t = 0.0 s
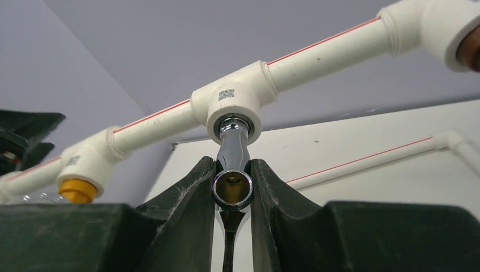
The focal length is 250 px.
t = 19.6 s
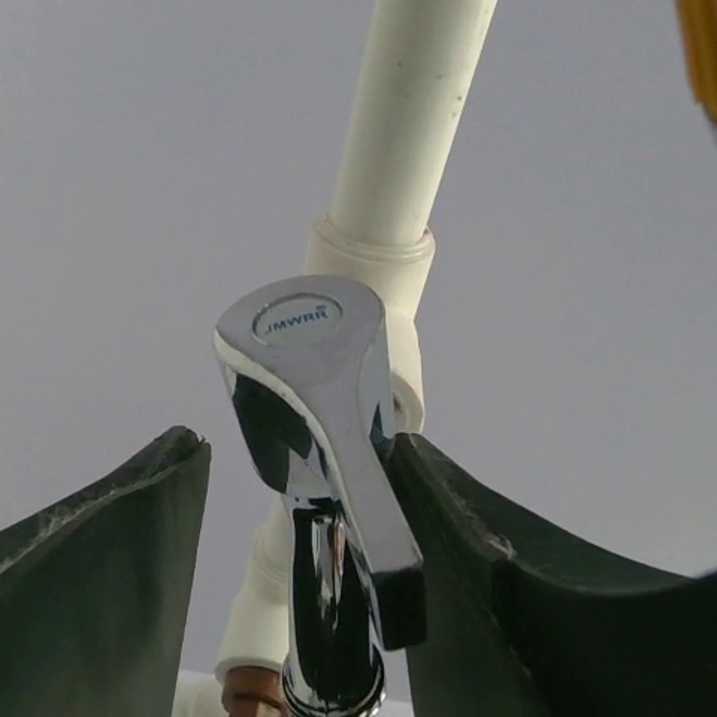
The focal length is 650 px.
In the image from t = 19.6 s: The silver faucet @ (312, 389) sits 51 mm from the gripper's fingertips.
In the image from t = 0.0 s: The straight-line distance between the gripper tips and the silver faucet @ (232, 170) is 25 mm.
